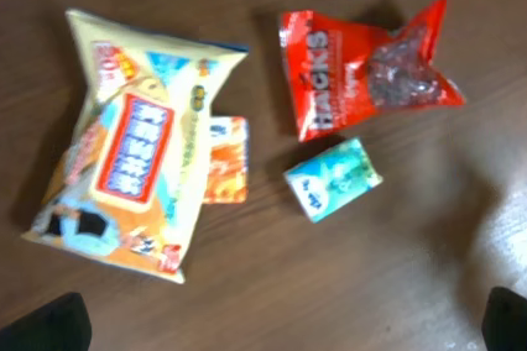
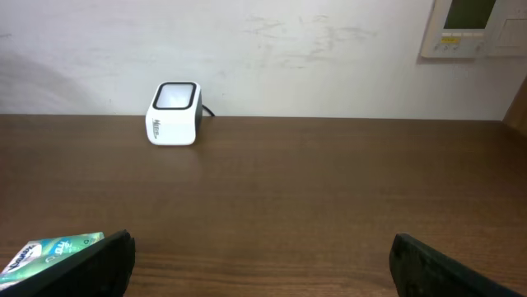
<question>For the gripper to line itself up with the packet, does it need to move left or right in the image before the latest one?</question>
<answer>left</answer>
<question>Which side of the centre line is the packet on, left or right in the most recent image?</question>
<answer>left</answer>
